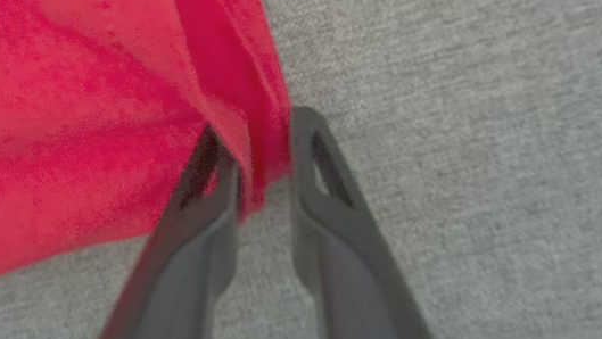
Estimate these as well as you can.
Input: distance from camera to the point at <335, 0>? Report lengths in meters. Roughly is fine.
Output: 0.11 m
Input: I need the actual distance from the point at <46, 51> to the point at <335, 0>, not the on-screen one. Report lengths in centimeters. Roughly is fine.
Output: 6 cm
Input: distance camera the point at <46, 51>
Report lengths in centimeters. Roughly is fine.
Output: 10 cm
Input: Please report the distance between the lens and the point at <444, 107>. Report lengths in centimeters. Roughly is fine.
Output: 11 cm
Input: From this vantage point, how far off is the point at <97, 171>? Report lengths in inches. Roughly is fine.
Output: 4 in
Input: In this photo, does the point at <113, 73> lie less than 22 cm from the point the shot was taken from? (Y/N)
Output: Y
